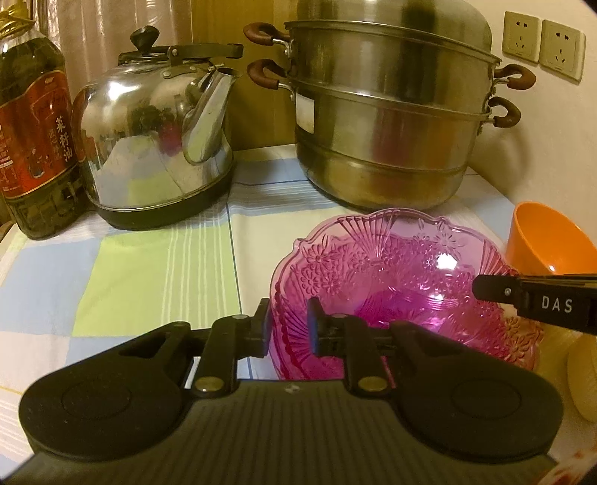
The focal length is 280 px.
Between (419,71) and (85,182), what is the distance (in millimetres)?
421

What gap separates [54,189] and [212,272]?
0.272 m

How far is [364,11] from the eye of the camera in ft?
0.625

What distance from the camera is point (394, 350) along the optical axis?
0.276 feet

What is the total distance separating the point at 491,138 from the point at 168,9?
4.288 ft

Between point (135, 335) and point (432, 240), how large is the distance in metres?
0.270

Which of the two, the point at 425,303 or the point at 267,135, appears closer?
the point at 425,303

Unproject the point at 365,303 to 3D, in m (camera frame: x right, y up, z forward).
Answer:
(0.051, -0.047, 0.207)

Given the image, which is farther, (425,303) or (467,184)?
(467,184)

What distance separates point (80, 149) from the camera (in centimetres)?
25.2

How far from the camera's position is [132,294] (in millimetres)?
244

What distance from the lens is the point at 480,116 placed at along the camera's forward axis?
0.251m

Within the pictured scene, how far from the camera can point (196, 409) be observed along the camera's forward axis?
0.050 metres

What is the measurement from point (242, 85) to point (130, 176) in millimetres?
246

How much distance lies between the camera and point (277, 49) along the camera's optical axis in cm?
35.4

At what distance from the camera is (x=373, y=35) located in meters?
0.198

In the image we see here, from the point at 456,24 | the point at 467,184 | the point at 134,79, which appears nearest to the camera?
the point at 456,24

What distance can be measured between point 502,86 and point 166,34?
4.161 feet

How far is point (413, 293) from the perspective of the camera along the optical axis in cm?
20.8

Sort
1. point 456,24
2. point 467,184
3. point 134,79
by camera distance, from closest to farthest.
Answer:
1. point 456,24
2. point 134,79
3. point 467,184

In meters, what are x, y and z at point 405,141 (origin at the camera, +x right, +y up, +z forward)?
(0.112, 0.105, 0.262)

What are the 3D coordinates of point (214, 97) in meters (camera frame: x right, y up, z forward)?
(-0.076, 0.131, 0.219)

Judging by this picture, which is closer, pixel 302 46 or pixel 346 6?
pixel 346 6
